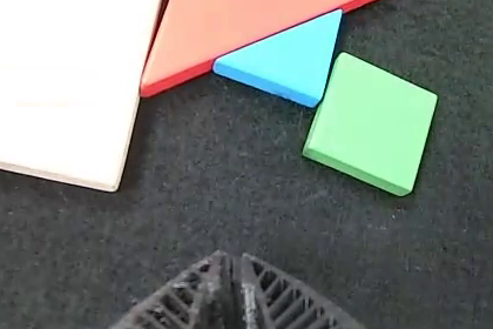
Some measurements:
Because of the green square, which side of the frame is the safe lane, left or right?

left

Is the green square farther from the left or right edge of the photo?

left

